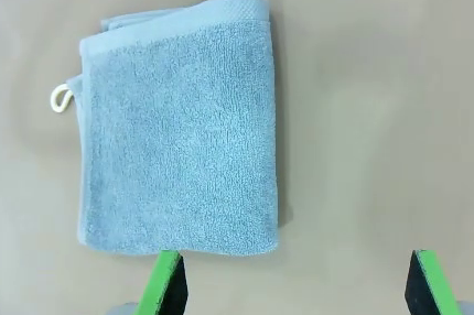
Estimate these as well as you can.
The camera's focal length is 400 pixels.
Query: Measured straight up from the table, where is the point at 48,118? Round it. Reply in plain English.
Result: It's 0cm up.
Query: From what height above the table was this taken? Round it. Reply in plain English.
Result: The camera is at 29cm.
